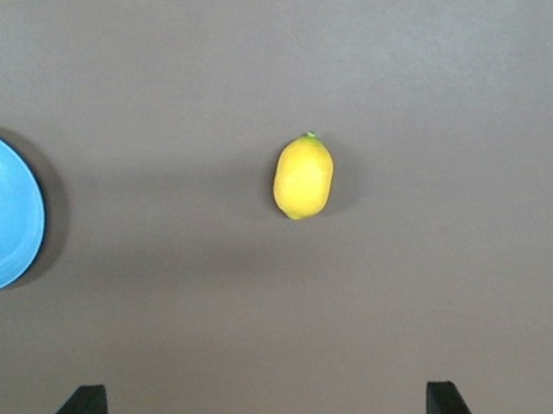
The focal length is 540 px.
how far sideways is the lemon @ (x=303, y=183) from the tool tip
Measure in millimetres. Roughly is fine.
13 millimetres to the right
What is the forward (approach-axis) distance from the jaw tips to the lemon @ (x=303, y=183)? Measure in millimetres. Roughly is fine.
around 389 millimetres
